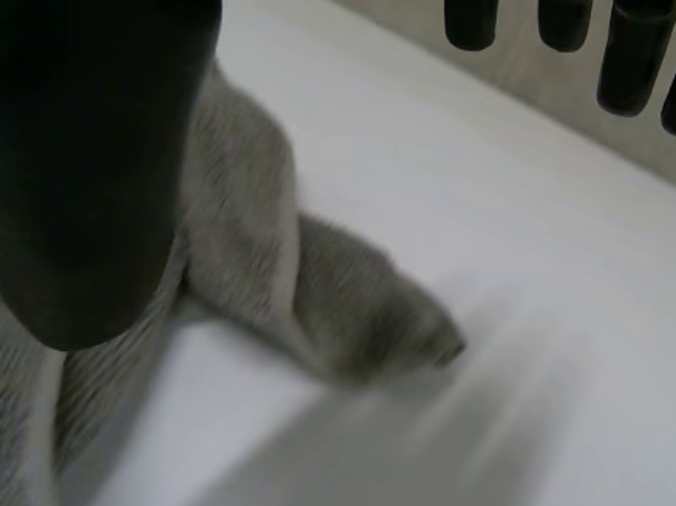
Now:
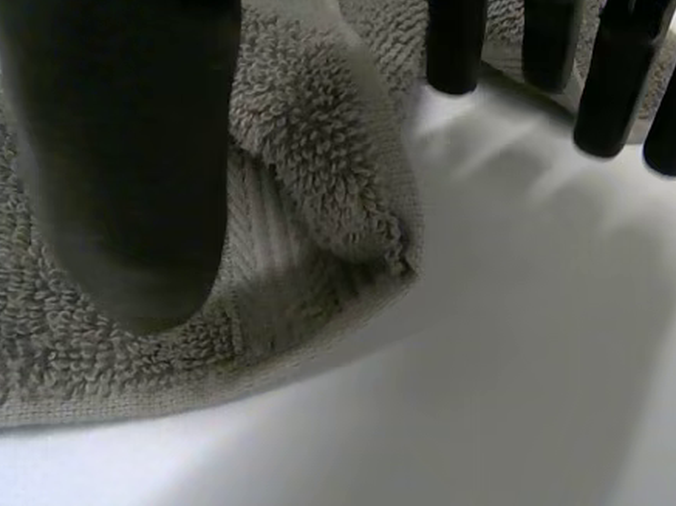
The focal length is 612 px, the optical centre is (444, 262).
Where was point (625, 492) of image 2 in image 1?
out of view
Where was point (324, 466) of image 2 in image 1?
out of view
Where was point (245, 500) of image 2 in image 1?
out of view
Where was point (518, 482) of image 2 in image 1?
out of view
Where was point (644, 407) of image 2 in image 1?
out of view
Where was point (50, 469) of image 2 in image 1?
out of view
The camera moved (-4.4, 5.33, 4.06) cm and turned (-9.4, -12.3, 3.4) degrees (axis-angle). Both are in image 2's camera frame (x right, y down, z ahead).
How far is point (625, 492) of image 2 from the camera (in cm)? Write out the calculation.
Same point in image 1: out of view, so can't triangulate
Depth ≈ 13.1 cm
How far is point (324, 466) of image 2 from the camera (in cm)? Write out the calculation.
Same point in image 1: out of view, so can't triangulate
Depth ≈ 12.4 cm
